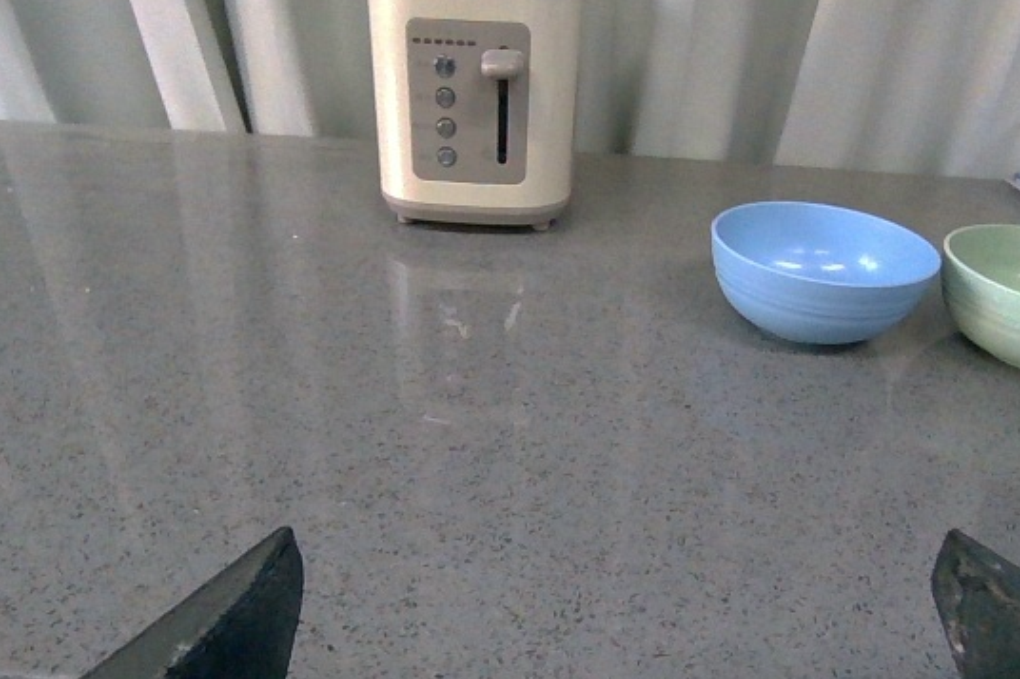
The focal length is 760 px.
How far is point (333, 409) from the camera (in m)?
0.39
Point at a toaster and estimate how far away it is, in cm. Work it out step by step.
Pixel: (474, 29)
Edge pixels: (373, 82), (573, 93)
Size in the image = √((573 - 373)² + (93 - 82)²) = 200 px
True size ≈ 14.1 cm
Depth = focal length × true size / size in the image = 760 × 14.1 / 200 = 53.6 cm
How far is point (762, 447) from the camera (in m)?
0.37
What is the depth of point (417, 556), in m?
0.30
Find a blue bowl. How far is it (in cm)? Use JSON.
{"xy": [788, 253], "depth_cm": 50.9}
